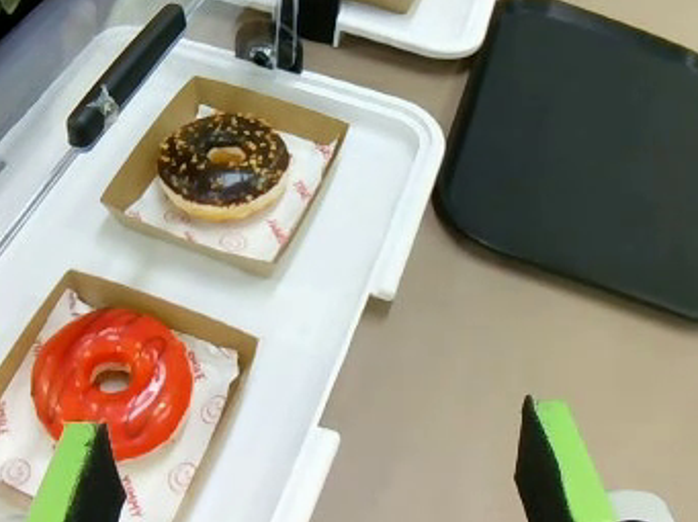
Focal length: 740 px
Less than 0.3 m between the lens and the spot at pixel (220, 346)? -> No.
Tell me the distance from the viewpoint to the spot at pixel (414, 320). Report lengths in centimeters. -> 48.7 cm.
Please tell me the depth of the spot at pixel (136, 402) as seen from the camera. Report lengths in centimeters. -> 38.3 cm.
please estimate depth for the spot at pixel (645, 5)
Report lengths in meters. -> 0.762 m.
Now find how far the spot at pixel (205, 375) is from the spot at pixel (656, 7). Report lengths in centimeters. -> 65.3 cm.
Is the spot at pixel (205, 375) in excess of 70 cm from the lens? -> No.
